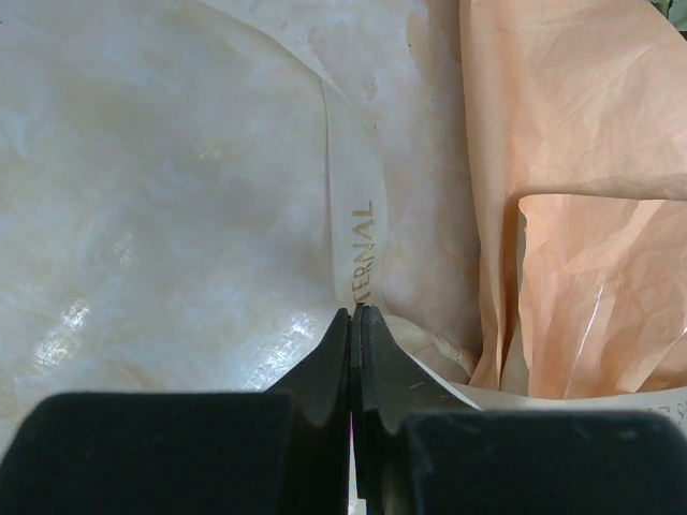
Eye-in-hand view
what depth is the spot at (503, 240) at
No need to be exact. about 0.20 m
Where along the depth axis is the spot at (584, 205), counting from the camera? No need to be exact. about 0.19 m
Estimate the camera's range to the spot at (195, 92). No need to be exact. about 0.17 m
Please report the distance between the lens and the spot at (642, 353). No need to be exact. about 0.19 m
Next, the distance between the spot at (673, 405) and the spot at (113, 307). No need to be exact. about 0.24 m
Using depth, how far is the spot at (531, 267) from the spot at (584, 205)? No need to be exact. about 0.03 m
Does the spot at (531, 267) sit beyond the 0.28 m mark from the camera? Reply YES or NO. NO
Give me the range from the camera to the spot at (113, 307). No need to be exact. about 0.18 m
